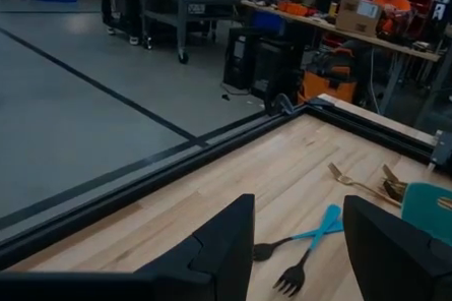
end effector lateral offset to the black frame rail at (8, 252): 0.28 metres to the left.
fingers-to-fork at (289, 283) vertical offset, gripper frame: 0.21 metres down.
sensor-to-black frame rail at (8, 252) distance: 0.33 metres.
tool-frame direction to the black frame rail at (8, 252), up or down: Down.
